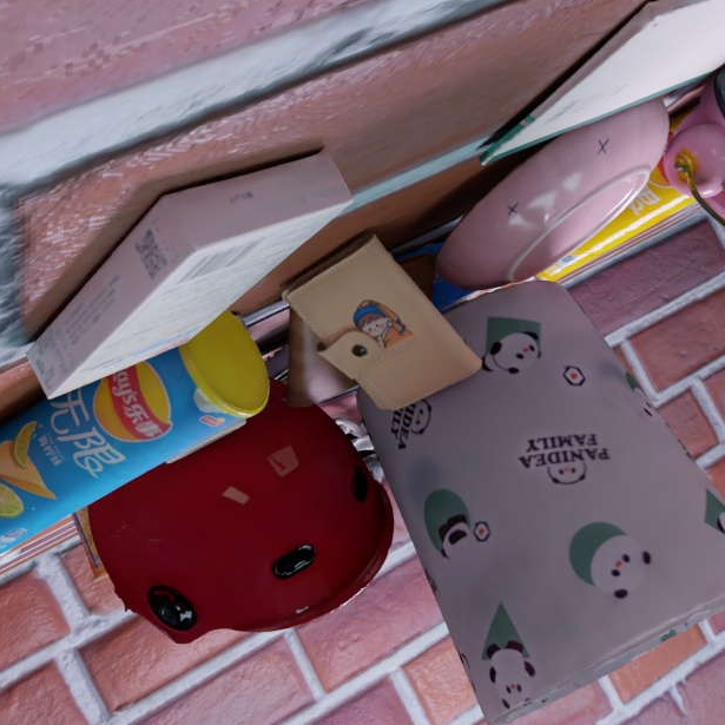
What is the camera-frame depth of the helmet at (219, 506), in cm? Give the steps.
Edge pixels: (127, 608), (358, 452)
True size across the view ≈ 20.7 cm
Size in pixels = sqrt((358 - 127)^2 + (608 - 452)^2) = 279 px
Focal length ≈ 1080 px
Distance = focal length * true size / size in pixels = 1080 * 20.7 / 279 = 80.1 cm
